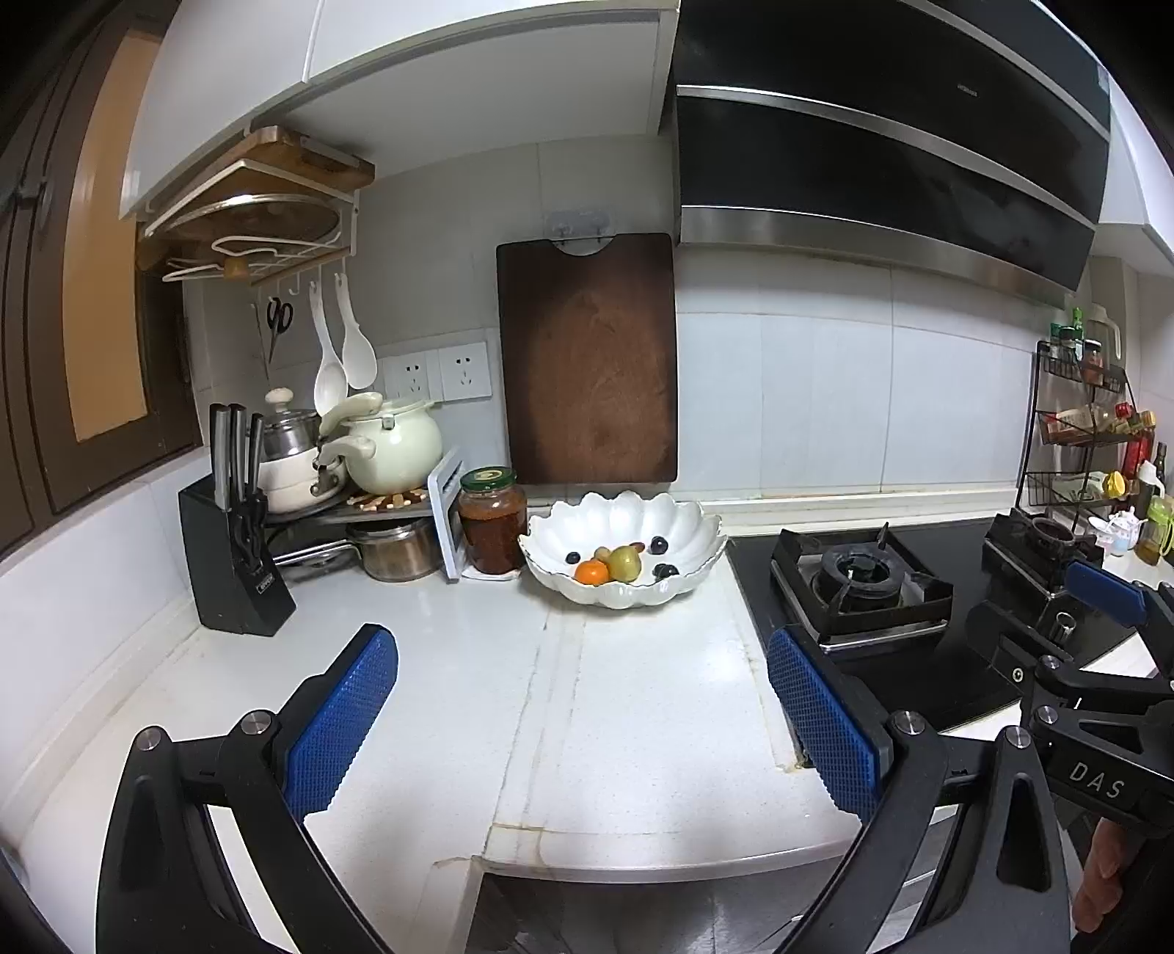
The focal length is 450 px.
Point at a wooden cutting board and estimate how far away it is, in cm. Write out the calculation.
Location: (588, 326)
Endpoints: (502, 362), (676, 357)
Span in pixels = sqrt((676 - 502)**2 + (362 - 357)**2) = 174 px
Physical span ~ 26.5 cm
Depth = focal length * physical span / span in pixels = 450 * 26.5 / 174 = 68.5 cm
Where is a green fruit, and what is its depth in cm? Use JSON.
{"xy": [625, 561], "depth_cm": 58.8}
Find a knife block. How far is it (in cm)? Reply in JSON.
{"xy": [238, 594], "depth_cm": 48.4}
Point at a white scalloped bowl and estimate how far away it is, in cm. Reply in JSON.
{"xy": [601, 521], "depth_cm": 73.2}
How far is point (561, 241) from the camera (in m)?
0.609
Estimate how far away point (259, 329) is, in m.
0.599
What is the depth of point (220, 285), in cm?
54.0
